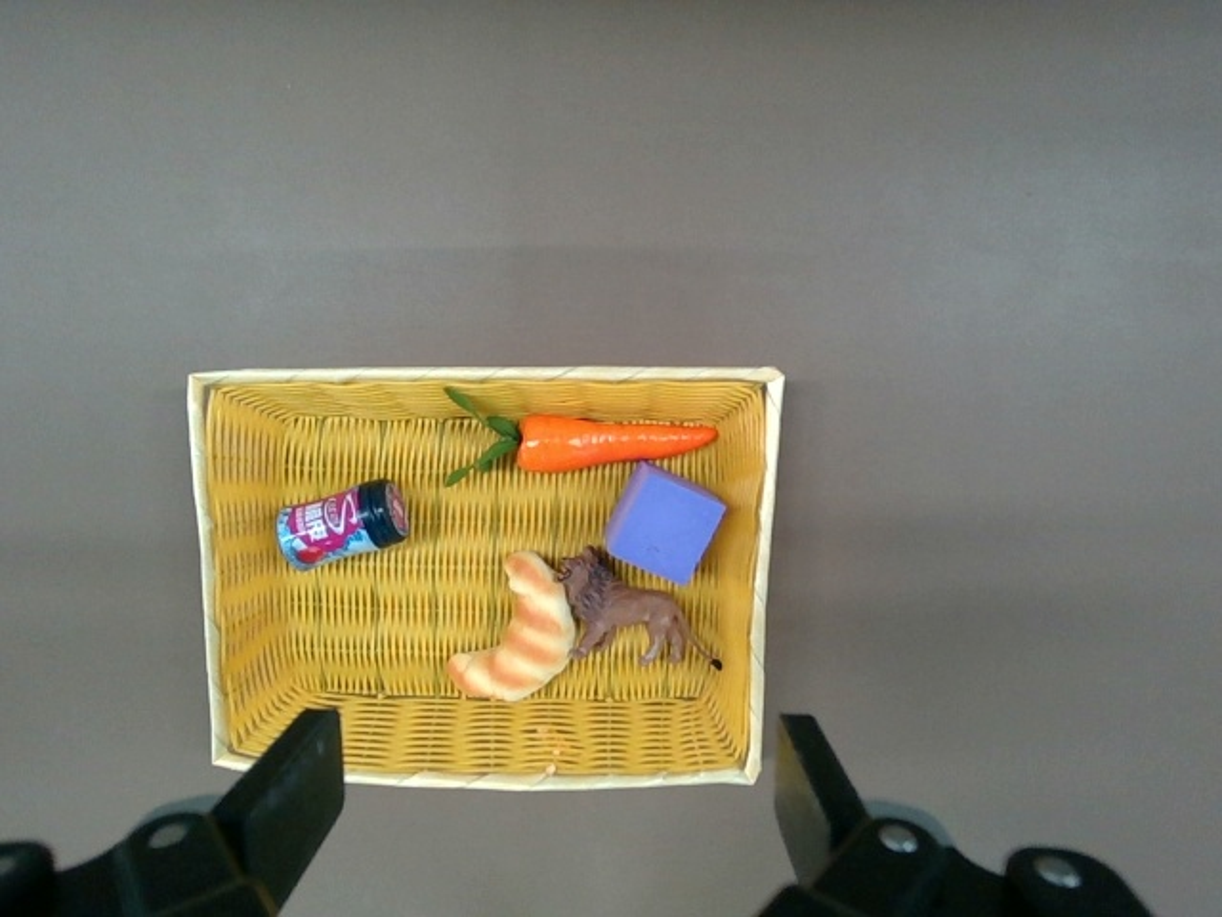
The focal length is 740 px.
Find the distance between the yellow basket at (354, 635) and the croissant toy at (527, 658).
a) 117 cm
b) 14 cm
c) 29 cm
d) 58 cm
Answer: b
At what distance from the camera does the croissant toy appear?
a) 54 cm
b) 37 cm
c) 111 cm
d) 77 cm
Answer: a
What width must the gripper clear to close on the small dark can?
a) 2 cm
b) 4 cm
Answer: b
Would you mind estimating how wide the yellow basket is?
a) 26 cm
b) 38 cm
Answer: b
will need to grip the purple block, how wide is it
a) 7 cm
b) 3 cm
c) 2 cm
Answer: a
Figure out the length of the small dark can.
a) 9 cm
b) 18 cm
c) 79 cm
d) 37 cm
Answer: a
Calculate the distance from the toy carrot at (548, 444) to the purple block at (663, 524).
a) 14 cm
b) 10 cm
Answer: b
